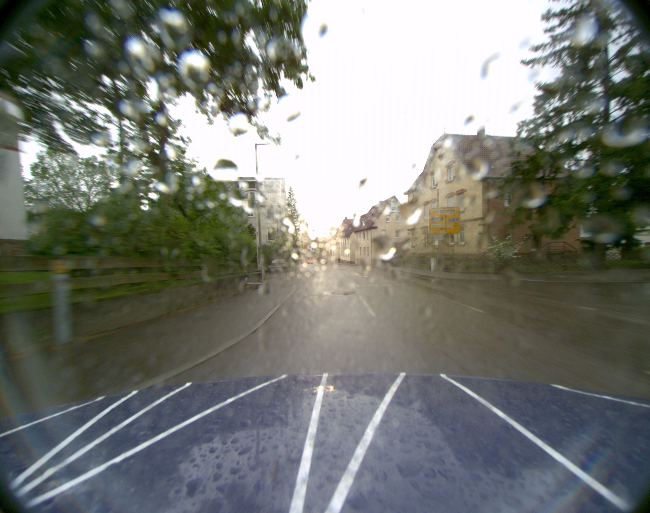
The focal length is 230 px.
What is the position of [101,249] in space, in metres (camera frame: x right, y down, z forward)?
(-5.39, -0.22, 5.48)

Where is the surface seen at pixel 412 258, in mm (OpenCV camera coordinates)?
(9327, -112, 24664)

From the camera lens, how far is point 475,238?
759 inches

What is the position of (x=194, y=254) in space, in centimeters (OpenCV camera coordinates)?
(-430, -14, 745)

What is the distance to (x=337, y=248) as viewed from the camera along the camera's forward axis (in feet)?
234

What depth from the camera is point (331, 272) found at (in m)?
21.7

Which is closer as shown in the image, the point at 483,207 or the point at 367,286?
the point at 367,286

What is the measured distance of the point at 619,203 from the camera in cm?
1065

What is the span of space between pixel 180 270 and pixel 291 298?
4019mm

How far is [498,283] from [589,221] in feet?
15.1

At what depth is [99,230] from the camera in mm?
4919

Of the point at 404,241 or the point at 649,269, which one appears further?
the point at 404,241

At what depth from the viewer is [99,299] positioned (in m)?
4.96

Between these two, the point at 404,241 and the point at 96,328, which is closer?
the point at 96,328

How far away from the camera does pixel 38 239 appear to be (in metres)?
4.60

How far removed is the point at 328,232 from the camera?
77.0 meters

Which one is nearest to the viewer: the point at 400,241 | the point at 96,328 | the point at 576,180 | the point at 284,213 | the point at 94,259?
the point at 96,328

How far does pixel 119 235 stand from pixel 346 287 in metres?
8.68

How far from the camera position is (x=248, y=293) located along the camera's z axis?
34.2 feet

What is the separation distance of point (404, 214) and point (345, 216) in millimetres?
35293

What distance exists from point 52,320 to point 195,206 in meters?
7.55

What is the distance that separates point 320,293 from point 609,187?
1280 cm

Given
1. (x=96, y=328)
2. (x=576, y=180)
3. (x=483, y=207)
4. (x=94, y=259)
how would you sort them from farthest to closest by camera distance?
(x=483, y=207)
(x=576, y=180)
(x=94, y=259)
(x=96, y=328)
